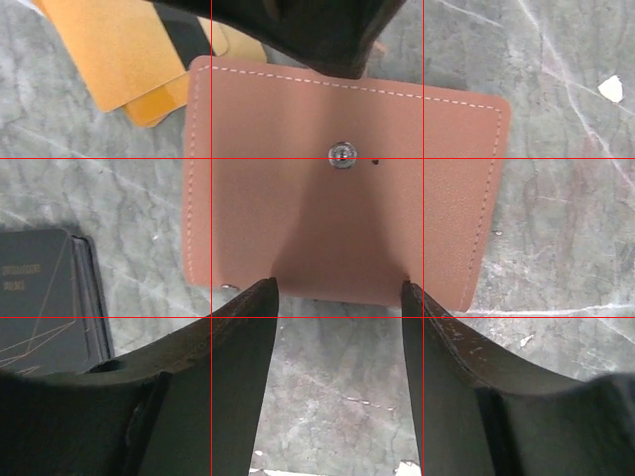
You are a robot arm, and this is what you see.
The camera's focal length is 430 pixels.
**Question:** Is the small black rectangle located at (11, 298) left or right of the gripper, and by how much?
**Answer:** Looks like 128 millimeters left.

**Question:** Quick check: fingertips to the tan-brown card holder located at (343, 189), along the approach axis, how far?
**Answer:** 24 millimeters or so.

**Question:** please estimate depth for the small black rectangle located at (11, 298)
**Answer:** About 165 millimeters.

